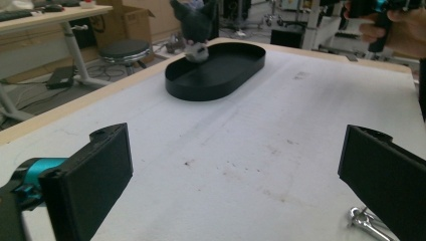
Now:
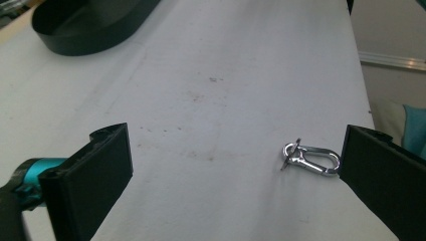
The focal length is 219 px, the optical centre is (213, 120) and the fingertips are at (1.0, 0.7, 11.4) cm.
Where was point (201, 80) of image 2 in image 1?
[280, 140]
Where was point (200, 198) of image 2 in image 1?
[270, 228]
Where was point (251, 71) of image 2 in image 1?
[323, 143]
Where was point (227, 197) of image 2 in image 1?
[294, 234]
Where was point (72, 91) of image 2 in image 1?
[179, 123]
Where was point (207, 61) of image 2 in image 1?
[286, 127]
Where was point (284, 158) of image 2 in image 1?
[350, 219]
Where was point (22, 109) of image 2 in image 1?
[144, 126]
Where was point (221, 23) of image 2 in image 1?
[300, 101]
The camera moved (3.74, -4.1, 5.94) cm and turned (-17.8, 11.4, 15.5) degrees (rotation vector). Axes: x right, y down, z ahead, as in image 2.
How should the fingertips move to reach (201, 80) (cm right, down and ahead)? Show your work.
In image 1: (280, 140)
Lens distortion: small
With the camera's turn undone = (280, 140) rotated by (17.8, -11.4, -15.5) degrees = (230, 59)
Shift in x = 230 - 201 = 29 px
Pixels from centre = 230 - 213 = 17 px
Depth = (focal length * move right - pixels from centre * move ahead) / shift = (219 * 3.74 - 17 * 5.94) / 29 = (819.06 - 100.98) / 29 = 718.08 / 29 = 24.8 cm
Right of the camera = (x - centre x) * depth / focal length = (201 - 213) * 24.8 / 219 = -1.4 cm
Down from the camera = (y - centre y) * depth / focal length = (80 - 120) * 24.8 / 219 = -4.5 cm
Offset = (right, down, depth) - fingertips = (-1.4, -4.5, 24.8) - (1.0, 0.7, 11.4) = (-2.4, -5.2, 13.4) cm
Between the fingers? no
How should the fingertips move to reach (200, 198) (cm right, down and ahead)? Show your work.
In image 1: (270, 228)
Lens distortion: small
With the camera's turn undone = (270, 228) rotated by (17.8, -11.4, -15.5) degrees = (237, 140)
Shift in y = 140 - 198 = -58 px
Pixels from centre = 140 - 120 = 20 px
Depth = (focal length * move down - pixels from centre * move ahead) / shift = (219 * (-4.1) - 20 * 5.94) / (-58) = (-897.9 - 118.8) / (-58) = -1016.7 / (-58) = 17.5 cm
Right of the camera = (x - centre x) * depth / focal length = (200 - 213) * 17.5 / 219 = -1.0 cm
Down from the camera = (y - centre y) * depth / focal length = (198 - 120) * 17.5 / 219 = 6.2 cm
Offset = (right, down, depth) - fingertips = (-1.0, 6.2, 17.5) - (1.0, 0.7, 11.4) = (-2.0, 5.5, 6.1) cm
Between the fingers? no
